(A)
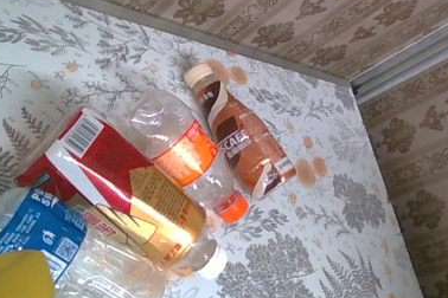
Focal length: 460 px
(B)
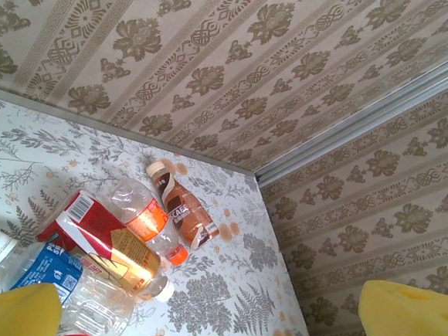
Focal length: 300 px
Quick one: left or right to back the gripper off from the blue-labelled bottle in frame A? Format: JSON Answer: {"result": "right"}
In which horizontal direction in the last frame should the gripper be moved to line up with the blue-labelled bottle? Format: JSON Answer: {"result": "left"}
